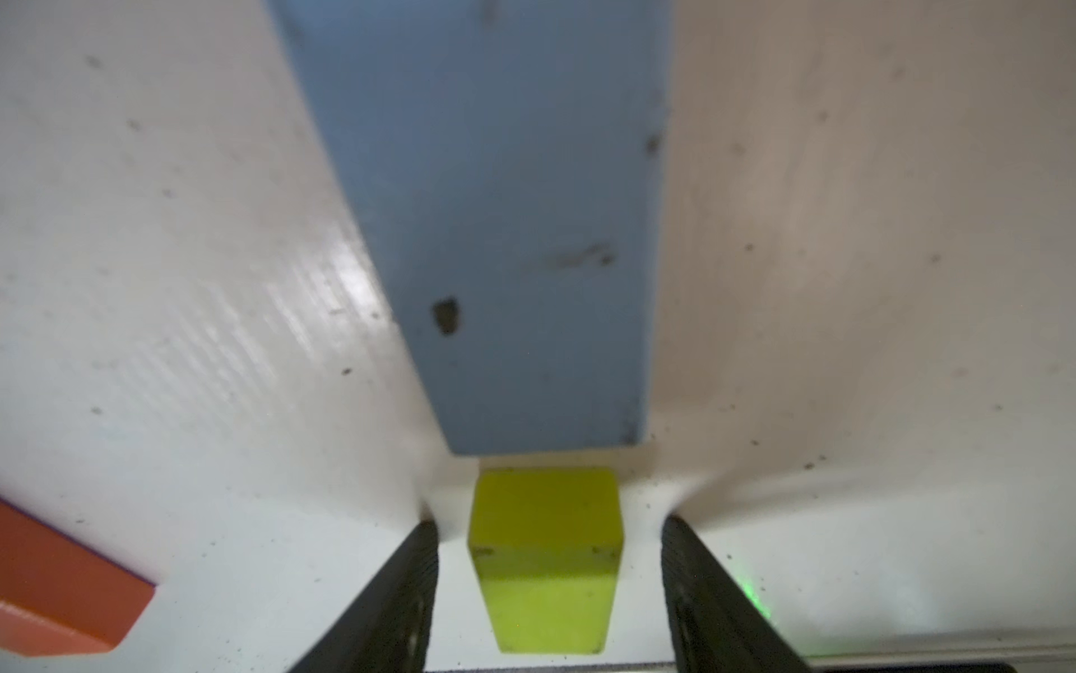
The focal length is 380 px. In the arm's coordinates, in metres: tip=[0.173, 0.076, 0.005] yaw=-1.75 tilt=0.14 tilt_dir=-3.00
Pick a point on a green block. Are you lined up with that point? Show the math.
Green block: at (547, 529)
Spot straight below the gripper: (547, 545)
Offset right in the picture ≈ -0.001 m
Offset up in the picture ≈ 0.026 m
Picture right, in the arm's axes = (cos(yaw), sin(yaw)) = (cos(-1.75), sin(-1.75)) = (-0.178, -0.984)
Picture up, in the arm's axes = (-sin(yaw), cos(yaw)) = (0.984, -0.178)
Move = offset right × picture right + offset up × picture up = -0.001 × (-0.178, -0.984) + 0.026 × (0.984, -0.178) = (0.026, -0.004) m
New position = tip + move = (0.173, 0.076) + (0.026, -0.004) = (0.199, 0.072) m
Distance to move = √(0.026² + (-0.004)²) = 0.026 m
Lined up (within 0.02 m)? 0.026 ≥ 0.02, so no
